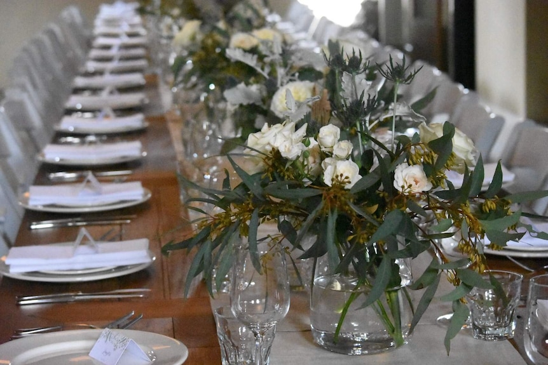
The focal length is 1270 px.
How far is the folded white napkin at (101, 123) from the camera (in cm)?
537.5
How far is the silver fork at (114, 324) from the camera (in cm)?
236.8
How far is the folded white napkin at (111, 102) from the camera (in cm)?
624.9
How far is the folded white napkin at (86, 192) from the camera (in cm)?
368.4
